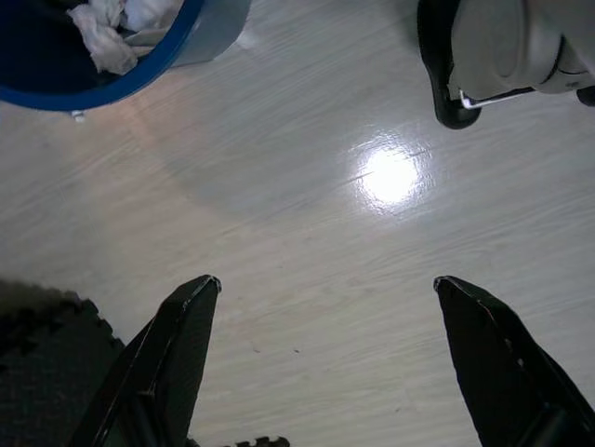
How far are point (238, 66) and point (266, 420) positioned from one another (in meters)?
0.685

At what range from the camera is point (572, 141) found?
558 mm

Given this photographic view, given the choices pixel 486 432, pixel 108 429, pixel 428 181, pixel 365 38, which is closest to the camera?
pixel 108 429

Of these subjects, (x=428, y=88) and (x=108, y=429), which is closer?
(x=108, y=429)

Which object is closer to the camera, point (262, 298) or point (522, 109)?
point (522, 109)

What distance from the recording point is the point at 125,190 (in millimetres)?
619

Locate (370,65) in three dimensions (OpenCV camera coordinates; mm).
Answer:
(98, -220, 530)

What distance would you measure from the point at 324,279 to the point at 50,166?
1.601 feet

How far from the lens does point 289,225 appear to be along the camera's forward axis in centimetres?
62.8

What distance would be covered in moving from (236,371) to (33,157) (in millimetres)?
517

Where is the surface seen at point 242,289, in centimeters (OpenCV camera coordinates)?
(-10.4, 11.9, 67.6)

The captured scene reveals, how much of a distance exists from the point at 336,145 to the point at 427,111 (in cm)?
14.1

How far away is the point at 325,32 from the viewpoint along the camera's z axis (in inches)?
20.30

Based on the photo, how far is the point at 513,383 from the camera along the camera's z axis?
0.074 m

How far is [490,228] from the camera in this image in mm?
612

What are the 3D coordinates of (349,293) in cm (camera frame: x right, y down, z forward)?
(8.5, 12.5, 66.9)

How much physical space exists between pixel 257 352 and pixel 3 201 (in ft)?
1.691

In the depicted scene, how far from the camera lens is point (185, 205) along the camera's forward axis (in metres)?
0.623

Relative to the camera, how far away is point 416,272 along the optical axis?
64.8 cm

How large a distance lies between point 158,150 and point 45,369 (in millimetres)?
389

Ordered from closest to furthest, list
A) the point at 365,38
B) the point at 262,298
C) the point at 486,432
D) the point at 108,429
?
1. the point at 108,429
2. the point at 486,432
3. the point at 365,38
4. the point at 262,298

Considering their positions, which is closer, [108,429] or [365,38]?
[108,429]

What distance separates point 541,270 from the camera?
63.4cm
